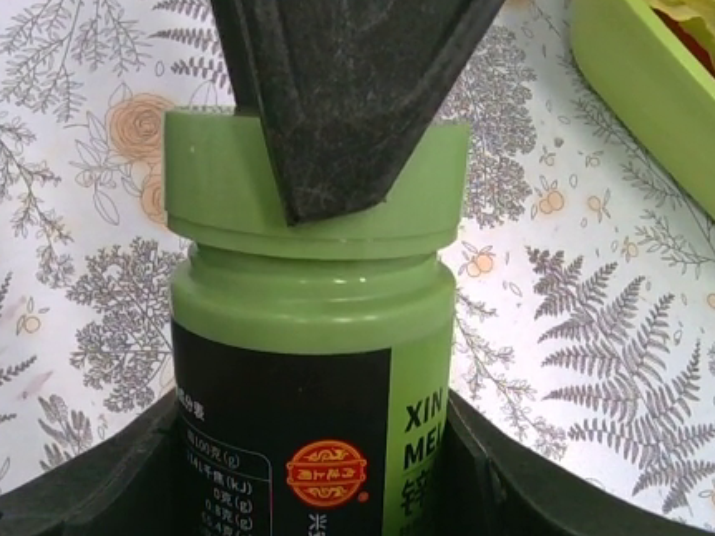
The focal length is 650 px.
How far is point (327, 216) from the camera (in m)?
0.08
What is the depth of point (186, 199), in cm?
9.6
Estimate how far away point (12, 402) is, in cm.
29.9
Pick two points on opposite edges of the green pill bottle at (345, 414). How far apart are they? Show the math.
Real size ≈ 4.4 cm
Edges: (180, 406), (443, 420)
Apparent size = √((443 − 180)² + (420 − 406)²) = 263 px
